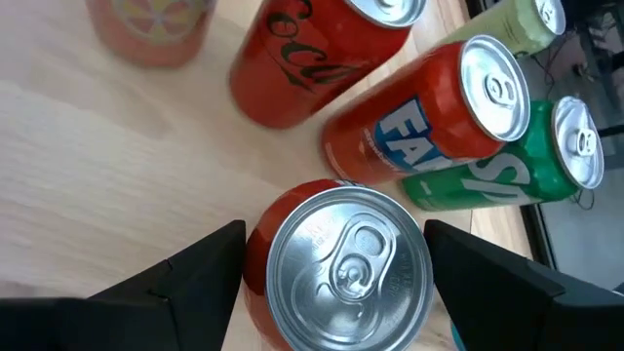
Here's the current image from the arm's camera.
* **lateral and vertical gripper move to the green can near x=549, y=165:** right: 0.125 metres / up: 0.000 metres
* **Camera frame vertical offset sign from the tool axis for the red can near x=319, y=42:** up
* **forward reach from the gripper tips to the red can near x=319, y=42:** 0.049 metres
